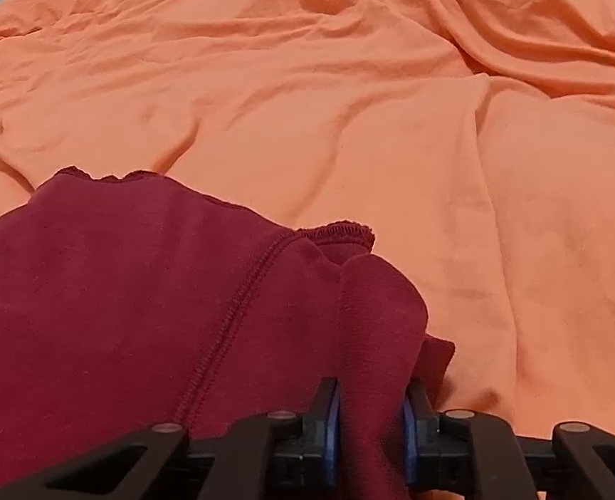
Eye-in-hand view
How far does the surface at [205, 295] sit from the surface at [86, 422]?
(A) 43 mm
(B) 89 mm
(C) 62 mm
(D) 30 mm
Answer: (C) 62 mm
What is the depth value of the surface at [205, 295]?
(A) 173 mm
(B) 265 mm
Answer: (A) 173 mm
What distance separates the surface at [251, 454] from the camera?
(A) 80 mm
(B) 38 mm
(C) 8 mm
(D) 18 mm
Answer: (A) 80 mm
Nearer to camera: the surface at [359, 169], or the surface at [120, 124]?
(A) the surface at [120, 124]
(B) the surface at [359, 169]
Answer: (B) the surface at [359, 169]
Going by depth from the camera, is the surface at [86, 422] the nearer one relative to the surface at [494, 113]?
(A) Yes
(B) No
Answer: (A) Yes
